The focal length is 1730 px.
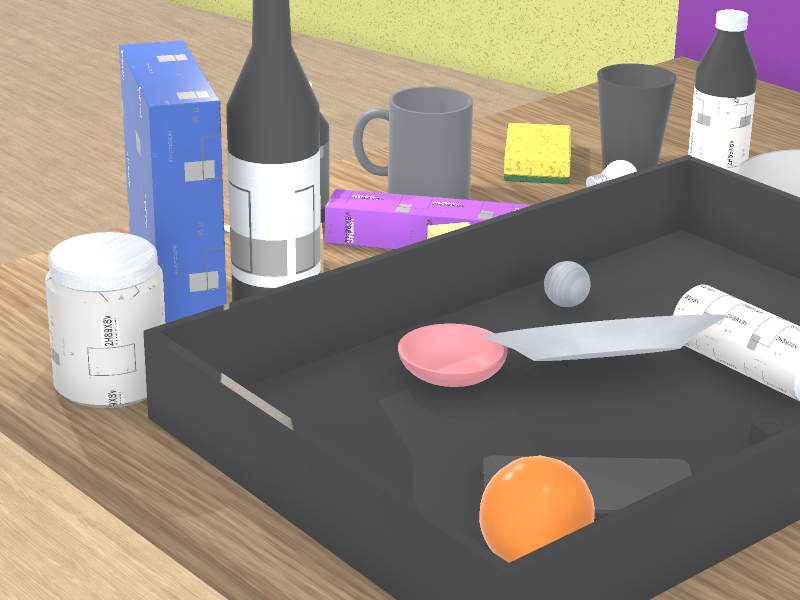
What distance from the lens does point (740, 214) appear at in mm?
1593

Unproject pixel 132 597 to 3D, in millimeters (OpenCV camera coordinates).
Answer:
(-387, 431, 2508)

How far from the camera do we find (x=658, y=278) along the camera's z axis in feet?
5.104

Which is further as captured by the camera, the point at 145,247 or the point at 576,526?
the point at 145,247

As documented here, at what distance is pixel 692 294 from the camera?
140.9cm

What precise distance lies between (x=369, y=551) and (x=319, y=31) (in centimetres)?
394.3

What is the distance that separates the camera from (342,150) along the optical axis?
414.9 cm

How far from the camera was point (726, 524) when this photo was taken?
114.8 cm

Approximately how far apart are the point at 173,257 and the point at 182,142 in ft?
0.319

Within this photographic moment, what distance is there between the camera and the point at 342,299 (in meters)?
1.398

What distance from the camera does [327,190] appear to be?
1.660 metres

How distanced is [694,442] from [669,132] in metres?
0.681

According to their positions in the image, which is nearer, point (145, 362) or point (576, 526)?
point (576, 526)

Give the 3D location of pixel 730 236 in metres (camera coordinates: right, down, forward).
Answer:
(0.307, -0.059, 1.610)

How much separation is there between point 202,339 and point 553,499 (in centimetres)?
34.4

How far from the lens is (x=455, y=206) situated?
1.609 meters

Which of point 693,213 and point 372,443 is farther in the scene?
point 693,213
